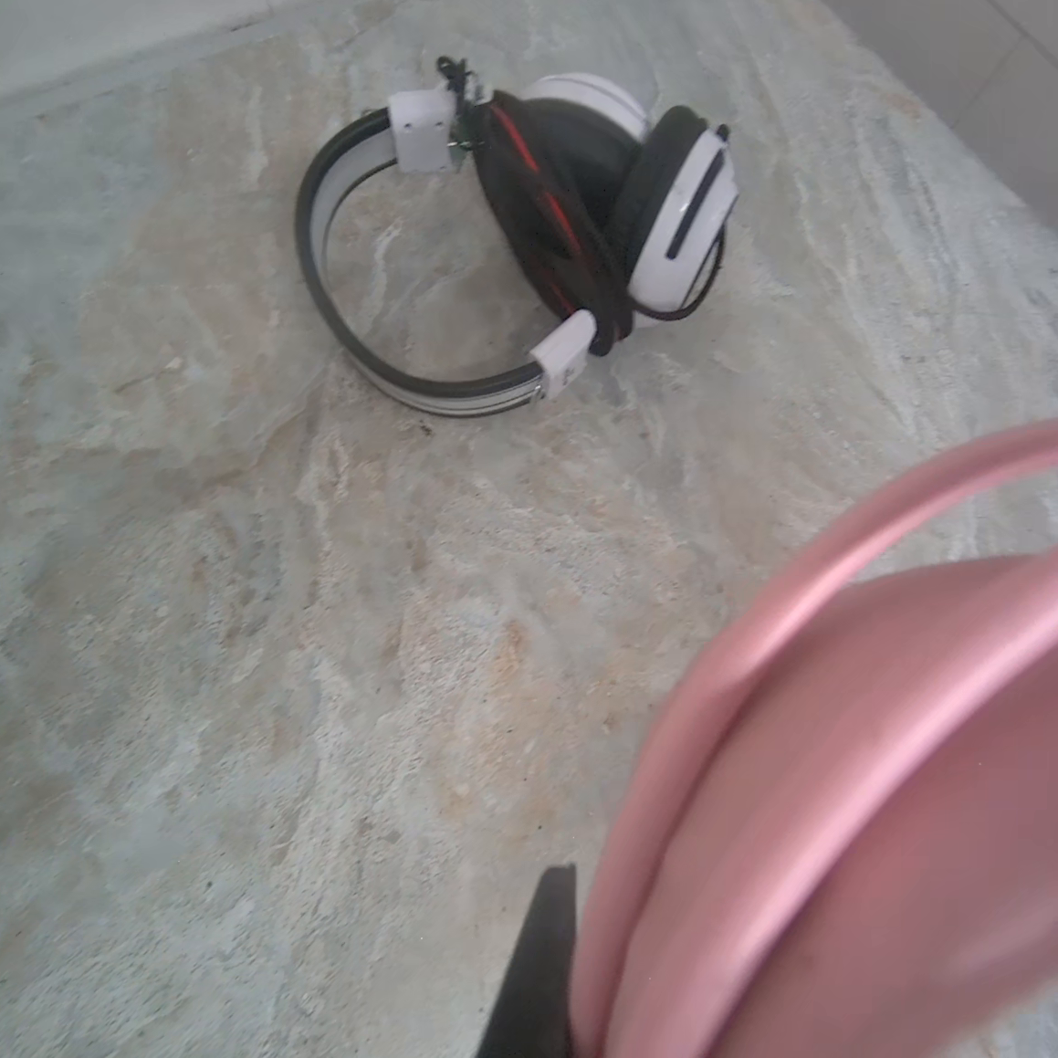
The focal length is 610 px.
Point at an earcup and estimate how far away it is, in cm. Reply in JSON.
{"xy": [673, 139], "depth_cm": 30.2}
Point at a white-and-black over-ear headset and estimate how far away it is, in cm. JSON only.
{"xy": [612, 193], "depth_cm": 30.7}
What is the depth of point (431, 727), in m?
0.287
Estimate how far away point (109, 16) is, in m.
0.370
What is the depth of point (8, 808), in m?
0.245
